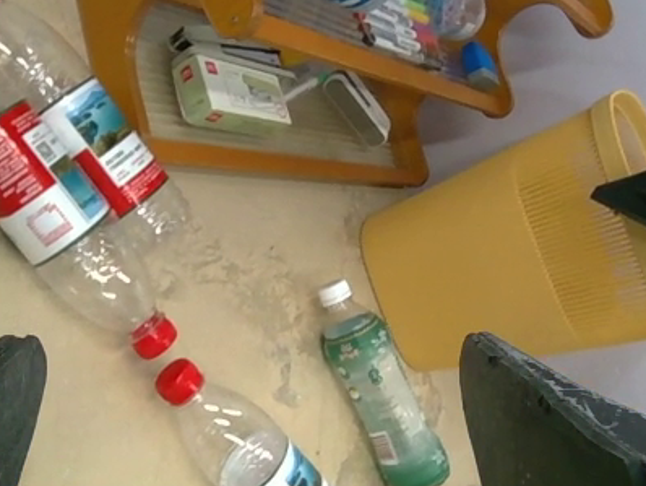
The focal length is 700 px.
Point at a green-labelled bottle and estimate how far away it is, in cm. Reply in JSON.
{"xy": [357, 347], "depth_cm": 66.0}
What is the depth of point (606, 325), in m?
0.65
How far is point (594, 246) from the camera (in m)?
0.63
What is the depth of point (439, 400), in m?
0.83
